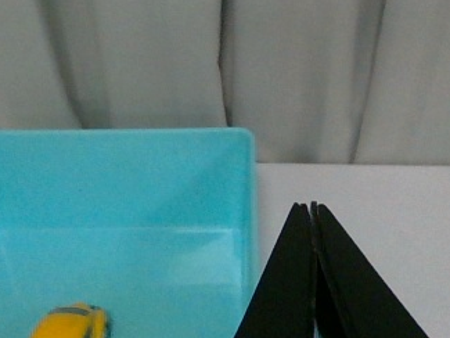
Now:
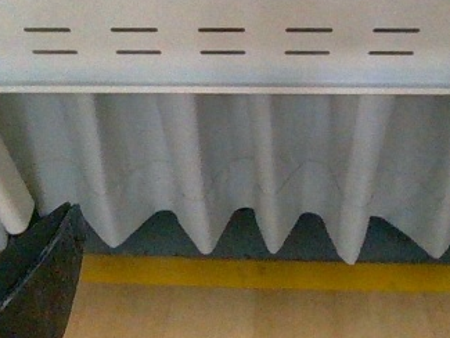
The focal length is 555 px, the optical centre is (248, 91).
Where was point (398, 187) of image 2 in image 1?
hidden
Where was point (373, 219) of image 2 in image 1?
hidden
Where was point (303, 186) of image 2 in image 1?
hidden
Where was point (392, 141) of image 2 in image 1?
hidden
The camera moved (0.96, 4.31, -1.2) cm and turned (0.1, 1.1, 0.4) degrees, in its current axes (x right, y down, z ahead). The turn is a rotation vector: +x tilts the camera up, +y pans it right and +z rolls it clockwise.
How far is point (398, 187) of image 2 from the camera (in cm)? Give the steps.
Match in image 1: hidden, so can't triangulate
Depth ≈ 77.0 cm
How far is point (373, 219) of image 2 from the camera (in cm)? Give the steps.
Match in image 1: hidden, so can't triangulate
Depth ≈ 82.3 cm
